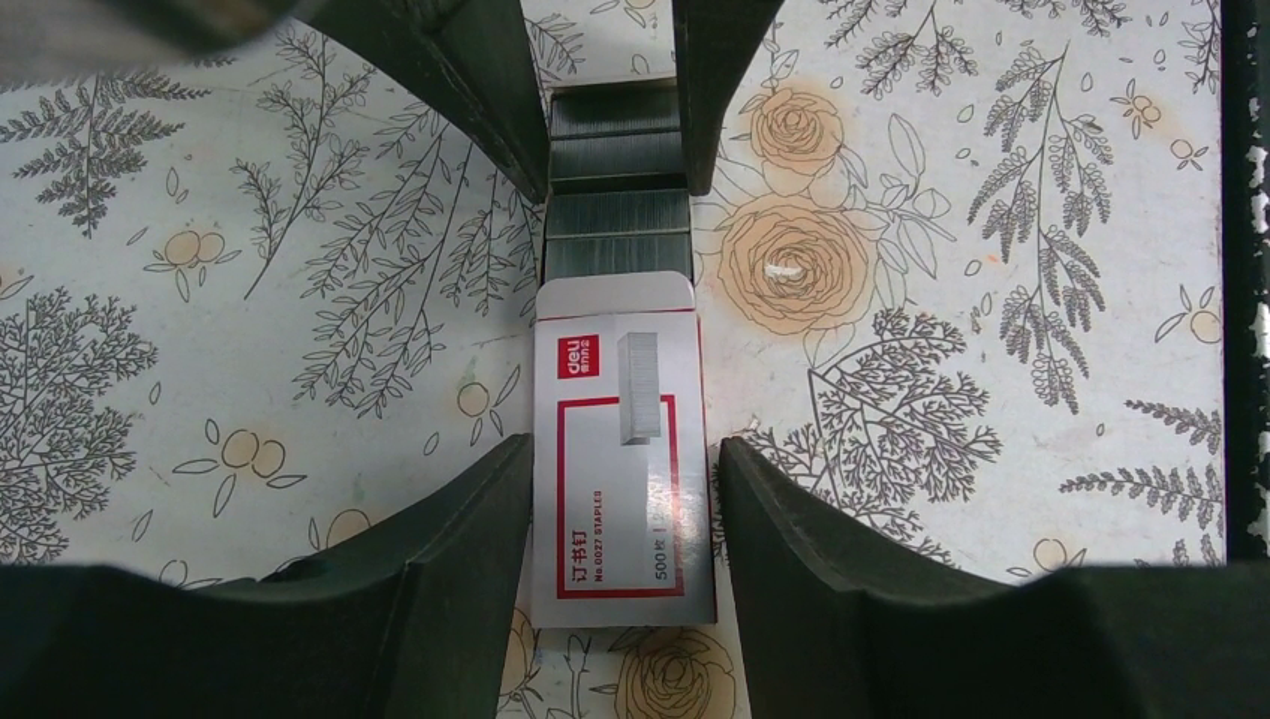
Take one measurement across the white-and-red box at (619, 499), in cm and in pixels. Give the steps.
Physical span: about 7.8 cm
Opposite edges: (615, 276), (622, 625)
Apparent span = sqrt((622 - 615)^2 + (625 - 276)^2) = 349 px
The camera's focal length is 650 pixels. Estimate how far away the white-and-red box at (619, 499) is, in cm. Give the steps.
Depth = focal length * physical span / apparent span = 650 * 7.8 / 349 = 14.5 cm
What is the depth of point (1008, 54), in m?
0.184
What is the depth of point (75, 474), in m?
0.156
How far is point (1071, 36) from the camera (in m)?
0.185
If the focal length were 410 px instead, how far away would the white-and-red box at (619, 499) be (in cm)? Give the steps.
Depth = focal length * physical span / apparent span = 410 * 7.8 / 349 = 9.2 cm
